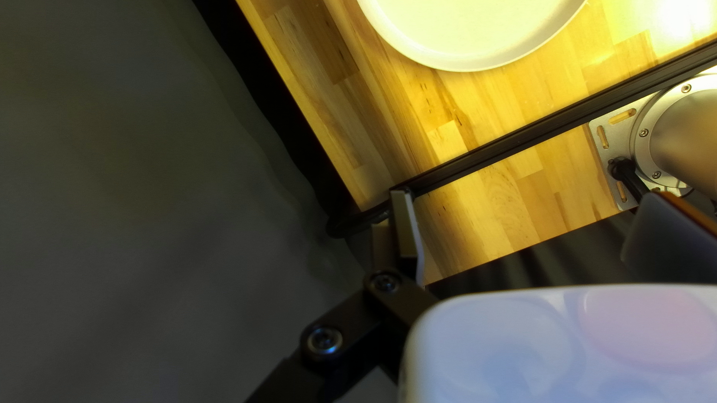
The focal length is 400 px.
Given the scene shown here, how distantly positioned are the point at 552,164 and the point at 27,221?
1.643ft

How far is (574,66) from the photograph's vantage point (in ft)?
1.395

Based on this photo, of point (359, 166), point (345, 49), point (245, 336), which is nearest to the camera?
point (245, 336)

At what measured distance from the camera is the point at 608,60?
1.376 ft

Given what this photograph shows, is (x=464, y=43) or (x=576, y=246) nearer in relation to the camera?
(x=464, y=43)

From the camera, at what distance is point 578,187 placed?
1.582ft

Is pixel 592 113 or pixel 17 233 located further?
pixel 592 113

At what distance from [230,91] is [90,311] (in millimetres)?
366

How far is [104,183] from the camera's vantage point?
319 mm

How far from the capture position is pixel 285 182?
0.587m

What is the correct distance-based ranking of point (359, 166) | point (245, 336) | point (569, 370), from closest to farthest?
point (569, 370), point (245, 336), point (359, 166)

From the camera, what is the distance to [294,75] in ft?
1.496

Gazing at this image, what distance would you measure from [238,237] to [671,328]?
16.39 inches

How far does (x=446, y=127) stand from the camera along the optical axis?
1.529ft

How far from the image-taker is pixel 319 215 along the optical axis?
0.633 m

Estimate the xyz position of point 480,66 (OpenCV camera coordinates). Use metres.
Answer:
(0.133, -0.155, 0.421)

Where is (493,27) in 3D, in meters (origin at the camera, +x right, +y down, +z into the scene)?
(0.144, -0.192, 0.412)

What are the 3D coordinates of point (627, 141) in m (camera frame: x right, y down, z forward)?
(0.311, -0.081, 0.454)

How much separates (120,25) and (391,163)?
0.325 m

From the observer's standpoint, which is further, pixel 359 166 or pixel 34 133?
pixel 359 166

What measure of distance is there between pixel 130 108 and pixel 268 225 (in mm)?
200

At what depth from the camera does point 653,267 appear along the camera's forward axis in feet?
0.442

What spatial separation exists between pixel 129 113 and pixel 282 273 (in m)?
0.237
